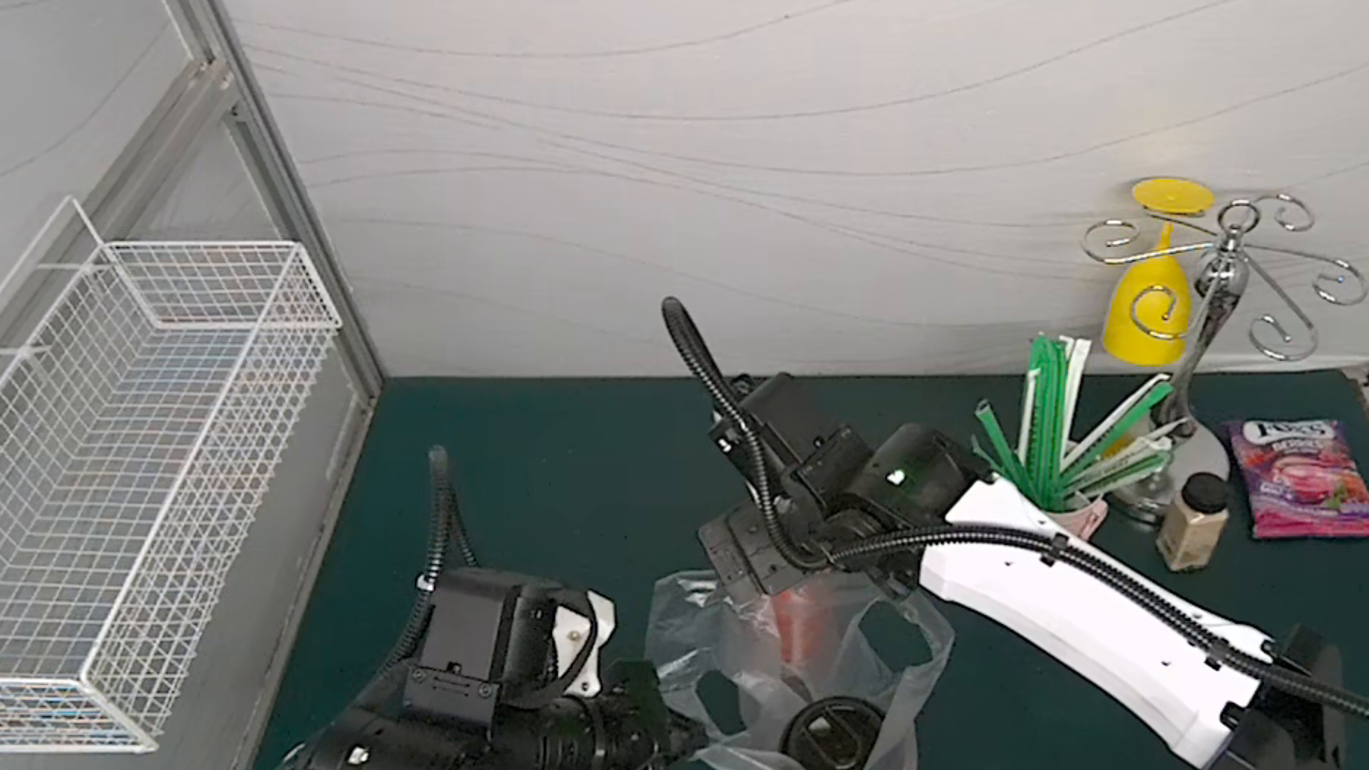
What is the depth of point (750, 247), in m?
1.125
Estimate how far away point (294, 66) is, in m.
0.975
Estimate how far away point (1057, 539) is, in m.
0.554
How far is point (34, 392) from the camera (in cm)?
70.5
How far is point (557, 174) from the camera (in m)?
1.059
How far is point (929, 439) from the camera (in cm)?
61.1
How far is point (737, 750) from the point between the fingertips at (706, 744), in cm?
2.5
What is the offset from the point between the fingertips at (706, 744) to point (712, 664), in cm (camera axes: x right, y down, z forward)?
-0.2, -4.5, 5.2
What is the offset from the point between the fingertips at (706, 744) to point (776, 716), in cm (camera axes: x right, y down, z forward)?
4.4, -0.6, 5.8
